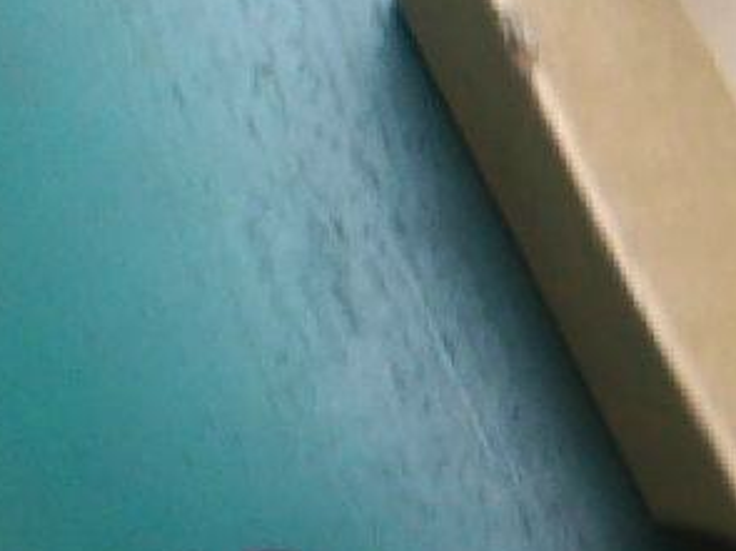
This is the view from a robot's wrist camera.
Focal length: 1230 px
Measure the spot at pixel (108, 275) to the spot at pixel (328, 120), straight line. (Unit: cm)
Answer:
8 cm
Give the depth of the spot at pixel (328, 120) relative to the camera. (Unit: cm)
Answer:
37 cm
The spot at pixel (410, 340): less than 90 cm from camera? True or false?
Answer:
True
